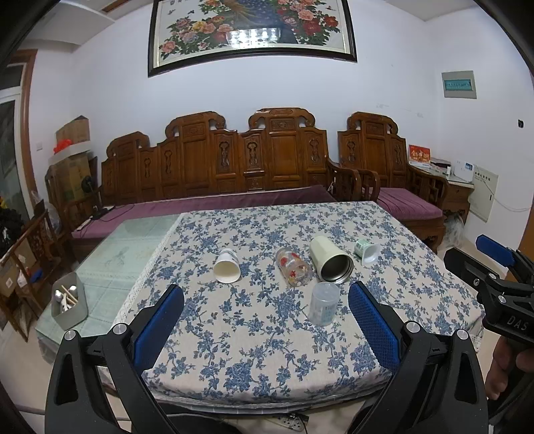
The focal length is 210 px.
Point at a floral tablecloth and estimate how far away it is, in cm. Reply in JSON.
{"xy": [267, 351], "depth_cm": 33.8}
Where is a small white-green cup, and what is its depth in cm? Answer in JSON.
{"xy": [367, 252], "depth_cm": 53.6}
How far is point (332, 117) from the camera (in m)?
1.46
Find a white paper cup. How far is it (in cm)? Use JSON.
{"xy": [227, 266], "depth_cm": 50.3}
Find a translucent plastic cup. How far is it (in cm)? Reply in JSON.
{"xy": [324, 304], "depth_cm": 34.8}
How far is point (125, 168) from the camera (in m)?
1.50
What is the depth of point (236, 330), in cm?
38.2
